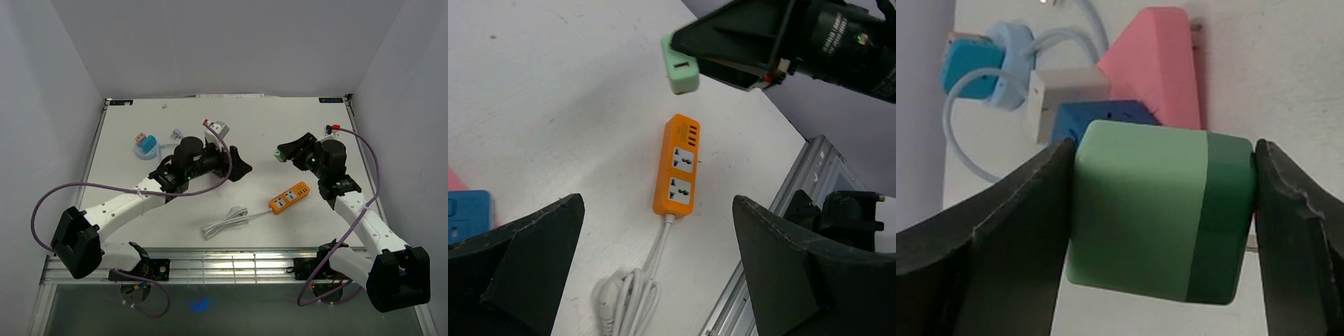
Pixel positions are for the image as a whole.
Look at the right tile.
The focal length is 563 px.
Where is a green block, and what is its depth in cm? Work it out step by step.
Location: (1141, 227)
Edge pixels: (1073, 203), (1249, 222)
Apparent size = sqrt((1249 - 1073)^2 + (222 - 203)^2) = 177 px
Physical size: about 4.3 cm
Distance = focal length * physical size / apparent size = 563 * 4.3 / 177 = 13.7 cm
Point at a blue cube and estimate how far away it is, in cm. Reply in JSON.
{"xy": [1118, 110], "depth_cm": 38.5}
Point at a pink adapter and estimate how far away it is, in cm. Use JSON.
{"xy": [1155, 62], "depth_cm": 39.1}
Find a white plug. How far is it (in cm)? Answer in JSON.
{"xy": [1062, 89], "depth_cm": 42.0}
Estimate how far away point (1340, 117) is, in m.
0.328
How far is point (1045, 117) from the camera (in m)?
0.425
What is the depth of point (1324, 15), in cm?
34.4
